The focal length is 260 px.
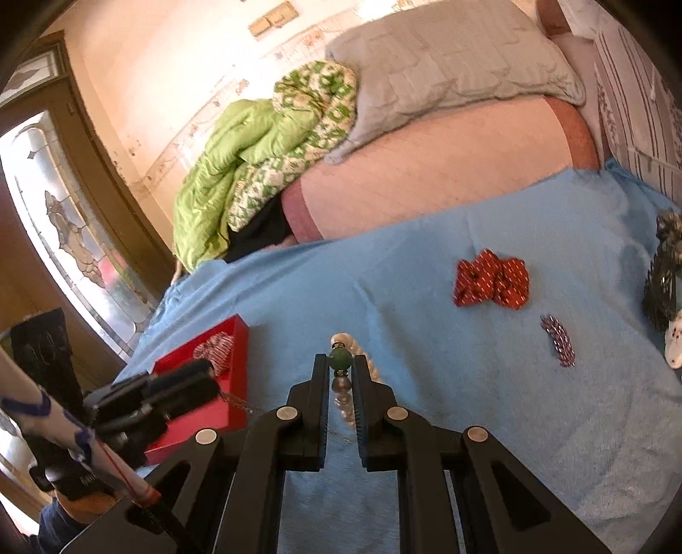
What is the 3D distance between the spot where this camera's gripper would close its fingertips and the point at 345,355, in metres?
0.01

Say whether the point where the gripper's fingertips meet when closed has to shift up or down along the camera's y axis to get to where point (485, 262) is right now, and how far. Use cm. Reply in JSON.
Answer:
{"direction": "up", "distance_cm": 7.3}

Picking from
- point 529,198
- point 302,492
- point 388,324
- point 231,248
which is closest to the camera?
point 302,492

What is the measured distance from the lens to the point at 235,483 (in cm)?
4.8

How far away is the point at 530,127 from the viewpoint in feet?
1.13

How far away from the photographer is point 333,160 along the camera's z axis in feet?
1.79

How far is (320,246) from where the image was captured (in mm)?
607

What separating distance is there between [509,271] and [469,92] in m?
0.42

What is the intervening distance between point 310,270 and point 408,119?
38.9 cm

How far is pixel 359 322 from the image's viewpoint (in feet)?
1.12

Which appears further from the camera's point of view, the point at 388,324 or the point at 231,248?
the point at 231,248

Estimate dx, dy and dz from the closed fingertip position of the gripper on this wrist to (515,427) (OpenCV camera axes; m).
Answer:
(0.139, 0.068, 0.022)

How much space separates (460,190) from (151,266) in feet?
4.41

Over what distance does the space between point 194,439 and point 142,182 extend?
152.2 cm

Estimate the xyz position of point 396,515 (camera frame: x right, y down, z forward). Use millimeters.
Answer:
(45, 167, 141)

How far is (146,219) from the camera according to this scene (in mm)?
1058

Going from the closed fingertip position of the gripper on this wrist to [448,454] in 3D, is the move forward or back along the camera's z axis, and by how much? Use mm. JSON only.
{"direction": "back", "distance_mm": 66}

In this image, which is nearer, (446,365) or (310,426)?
(310,426)

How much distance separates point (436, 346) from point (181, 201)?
2.943 feet

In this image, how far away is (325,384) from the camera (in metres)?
0.10

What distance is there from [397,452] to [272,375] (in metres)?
0.30

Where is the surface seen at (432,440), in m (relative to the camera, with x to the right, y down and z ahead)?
(0.028, 0.043, 0.065)

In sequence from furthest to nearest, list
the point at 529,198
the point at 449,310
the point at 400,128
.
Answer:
the point at 400,128, the point at 529,198, the point at 449,310

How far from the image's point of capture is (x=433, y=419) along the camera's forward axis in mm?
195

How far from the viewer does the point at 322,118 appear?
49.1cm

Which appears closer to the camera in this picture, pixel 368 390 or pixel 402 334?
pixel 368 390

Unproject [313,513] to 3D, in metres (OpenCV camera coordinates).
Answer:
(-0.019, 0.188, 0.165)
